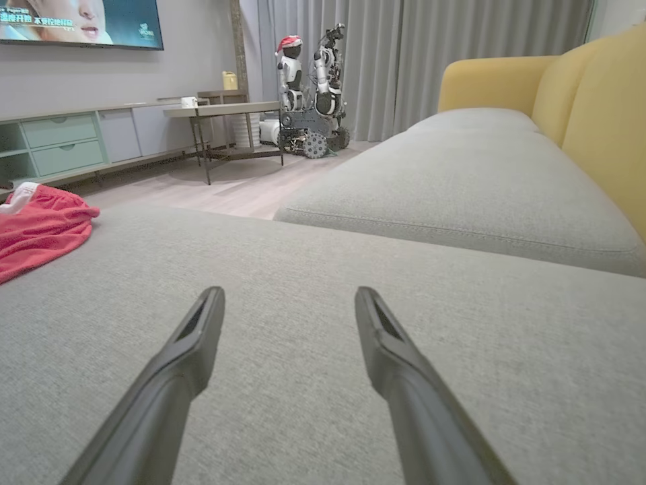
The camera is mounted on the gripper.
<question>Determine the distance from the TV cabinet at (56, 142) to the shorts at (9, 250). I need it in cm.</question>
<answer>About 192.8 cm apart.</answer>
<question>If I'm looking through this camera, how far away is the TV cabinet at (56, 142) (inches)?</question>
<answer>Roughly 67.3 in from the viewpoint.</answer>
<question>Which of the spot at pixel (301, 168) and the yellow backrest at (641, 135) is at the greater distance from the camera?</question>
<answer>The spot at pixel (301, 168), by depth.</answer>
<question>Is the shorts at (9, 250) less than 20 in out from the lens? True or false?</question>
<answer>true</answer>
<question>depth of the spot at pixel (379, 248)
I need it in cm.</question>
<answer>About 32.1 cm.</answer>
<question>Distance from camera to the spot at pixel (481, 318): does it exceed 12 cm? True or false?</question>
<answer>true</answer>
